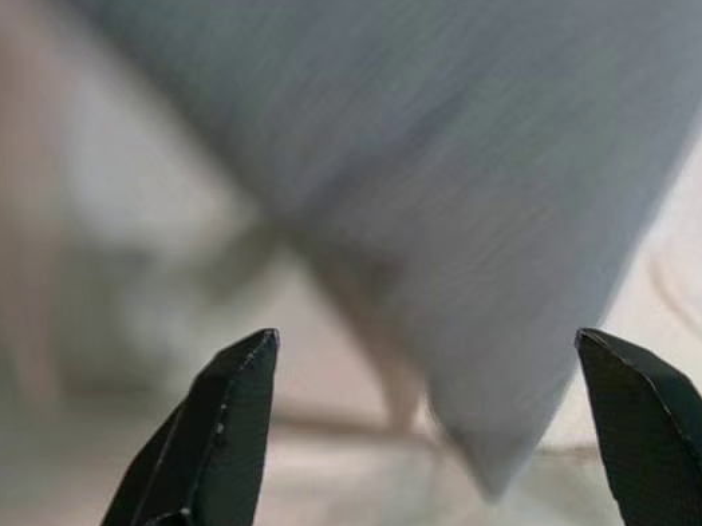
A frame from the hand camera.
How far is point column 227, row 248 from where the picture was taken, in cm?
About 17.3 centimetres.
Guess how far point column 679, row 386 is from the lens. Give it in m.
The depth is 0.082 metres.
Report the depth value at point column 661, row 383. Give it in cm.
The camera is 8.2 centimetres from point column 661, row 383.
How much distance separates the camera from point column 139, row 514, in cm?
I'd say 6.7 centimetres.
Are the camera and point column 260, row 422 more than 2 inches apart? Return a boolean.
True
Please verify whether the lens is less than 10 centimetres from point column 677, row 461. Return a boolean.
True
